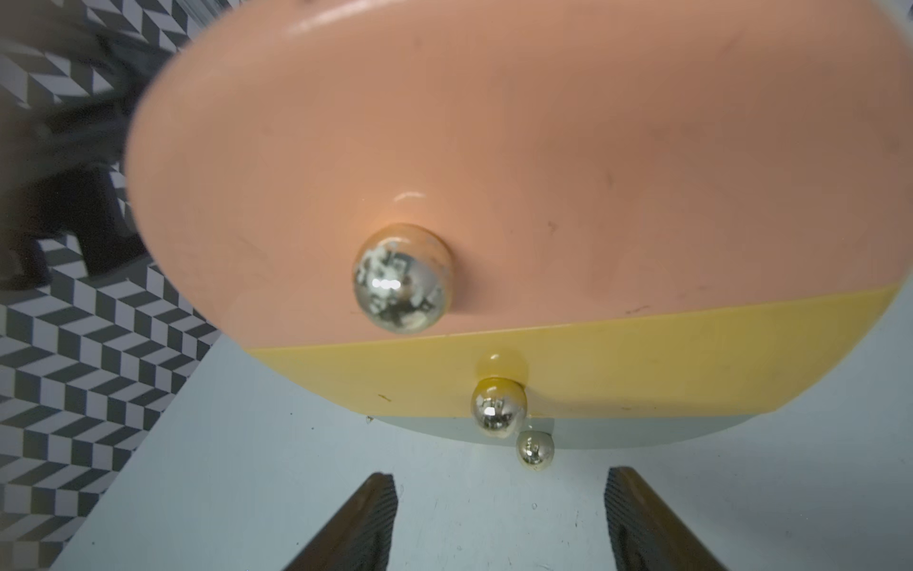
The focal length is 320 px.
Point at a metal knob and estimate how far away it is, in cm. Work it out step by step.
Pixel: (404, 262)
Opposite edges: (353, 278), (452, 278)
Apparent size = 452 − 353 = 99 px
Real size ≈ 1.8 cm
Depth = focal length × real size / apparent size = 320 × 1.8 / 99 = 5.8 cm
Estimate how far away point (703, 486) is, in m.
0.199
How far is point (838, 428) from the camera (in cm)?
19.3
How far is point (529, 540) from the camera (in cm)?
20.8
